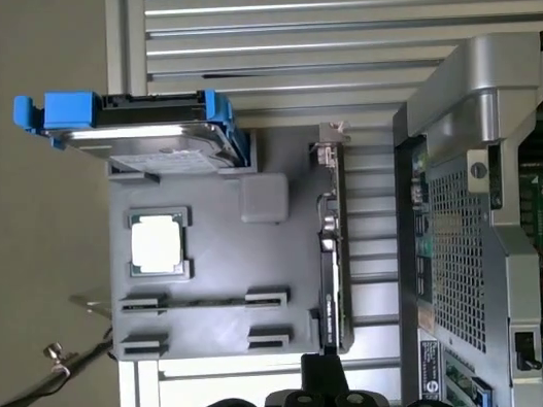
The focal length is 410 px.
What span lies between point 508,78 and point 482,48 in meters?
0.021

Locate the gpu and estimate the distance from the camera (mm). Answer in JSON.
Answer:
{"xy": [332, 247], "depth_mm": 290}

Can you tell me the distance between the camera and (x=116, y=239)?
1.228 feet

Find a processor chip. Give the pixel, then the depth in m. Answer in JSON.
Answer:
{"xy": [158, 243], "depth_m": 0.361}

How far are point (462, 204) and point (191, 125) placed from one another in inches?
6.96

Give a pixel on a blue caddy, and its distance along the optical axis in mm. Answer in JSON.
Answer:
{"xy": [131, 130], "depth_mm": 233}

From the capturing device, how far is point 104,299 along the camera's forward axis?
1.235 meters

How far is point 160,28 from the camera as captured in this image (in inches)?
15.65

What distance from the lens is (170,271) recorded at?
1.184 ft

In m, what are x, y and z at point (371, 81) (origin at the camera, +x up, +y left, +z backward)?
(0.116, -0.095, -0.384)

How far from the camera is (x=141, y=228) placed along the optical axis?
1.189ft

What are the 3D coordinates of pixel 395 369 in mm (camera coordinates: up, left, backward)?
(-154, -115, -365)

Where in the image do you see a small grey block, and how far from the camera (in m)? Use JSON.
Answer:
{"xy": [262, 199], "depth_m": 0.233}

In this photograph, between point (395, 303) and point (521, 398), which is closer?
point (521, 398)

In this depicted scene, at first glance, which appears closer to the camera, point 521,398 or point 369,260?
point 521,398

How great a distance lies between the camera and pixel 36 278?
1.259 meters

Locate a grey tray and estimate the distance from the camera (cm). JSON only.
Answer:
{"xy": [209, 315], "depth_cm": 36.9}

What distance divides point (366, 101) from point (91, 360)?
0.525m

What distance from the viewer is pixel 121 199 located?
37.8 cm

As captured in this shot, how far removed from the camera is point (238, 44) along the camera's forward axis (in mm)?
393

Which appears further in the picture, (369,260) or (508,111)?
(369,260)

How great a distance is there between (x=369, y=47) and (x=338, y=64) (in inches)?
1.32
